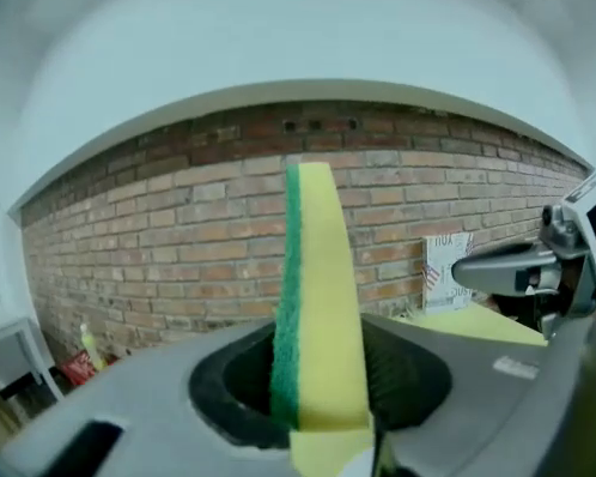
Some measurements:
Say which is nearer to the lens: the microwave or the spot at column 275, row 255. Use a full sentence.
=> This photo doesn't show any microwave.
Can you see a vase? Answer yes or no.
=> No.
